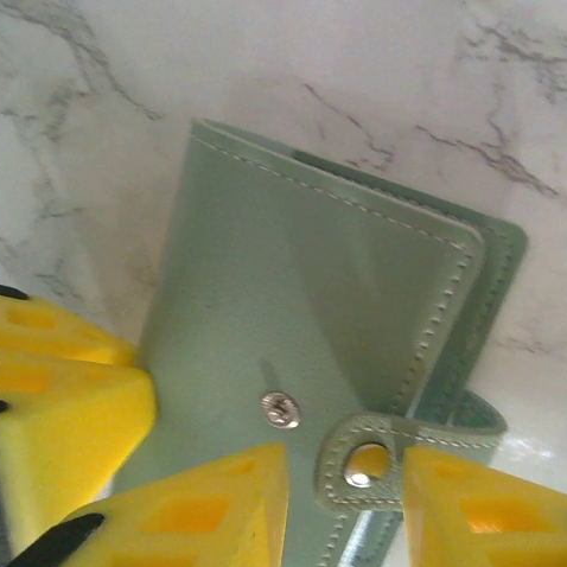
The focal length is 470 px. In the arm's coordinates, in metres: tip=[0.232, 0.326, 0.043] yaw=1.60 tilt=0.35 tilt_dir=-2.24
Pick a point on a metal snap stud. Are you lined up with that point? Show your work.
Metal snap stud: at (280, 409)
Where the gripper would land: (345, 468)
Error right in the picture ≈ -0.015 m
Error up in the picture ≈ 0.009 m
Picture right, in the arm's axes = (cos(yaw), sin(yaw)) = (cos(1.60), sin(1.60)) = (-0.029, 1.000)
Picture up, in the arm's axes = (-sin(yaw), cos(yaw)) = (-1.000, -0.029)
Move = error right · picture right + error up · picture up = -0.015 · (-0.029, 1.000) + 0.009 · (-1.000, -0.029) = (-0.009, -0.015) m
Goal = tip + move = (0.232, 0.326) + (-0.009, -0.015) = (0.223, 0.311) m
Distance to move = √((-0.009)² + (-0.015)²) = 0.017 m
Lined up (within 0.02 m)? 0.017 < 0.02, so yes
